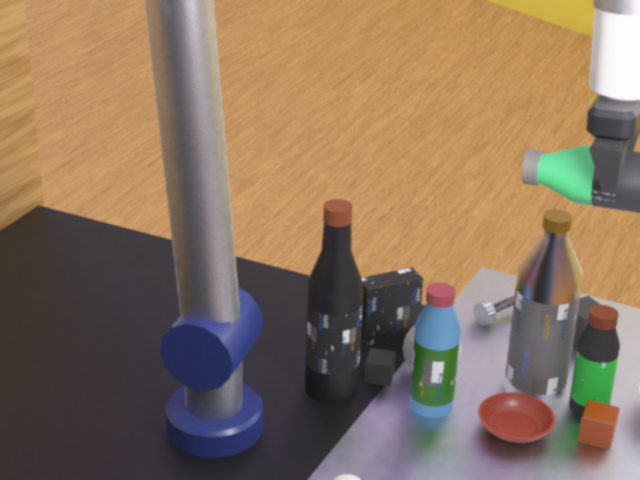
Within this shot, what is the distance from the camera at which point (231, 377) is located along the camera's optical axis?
121.6cm

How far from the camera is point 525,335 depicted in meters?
1.292

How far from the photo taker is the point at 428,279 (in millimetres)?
3395

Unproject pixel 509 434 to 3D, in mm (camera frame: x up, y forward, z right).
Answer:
(-207, 1273, 202)

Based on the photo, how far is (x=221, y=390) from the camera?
3.988ft

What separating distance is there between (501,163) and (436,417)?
2.871 meters

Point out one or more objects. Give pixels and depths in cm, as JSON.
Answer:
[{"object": "bottle", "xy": [595, 359], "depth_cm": 127.1}, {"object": "cube", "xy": [598, 424], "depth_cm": 125.0}]

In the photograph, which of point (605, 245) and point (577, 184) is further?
point (605, 245)

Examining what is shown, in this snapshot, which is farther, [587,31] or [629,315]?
[587,31]

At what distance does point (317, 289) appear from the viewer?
125.9cm

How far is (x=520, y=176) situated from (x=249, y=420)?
2.897 meters

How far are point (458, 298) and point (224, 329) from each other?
0.441 meters

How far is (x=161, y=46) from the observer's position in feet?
3.448

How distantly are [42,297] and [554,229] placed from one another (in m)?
0.651

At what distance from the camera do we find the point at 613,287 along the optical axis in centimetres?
338.2

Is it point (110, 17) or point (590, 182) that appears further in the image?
point (110, 17)

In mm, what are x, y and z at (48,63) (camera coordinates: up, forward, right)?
(712, 4828, -1095)

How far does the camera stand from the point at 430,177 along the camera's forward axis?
13.066 feet
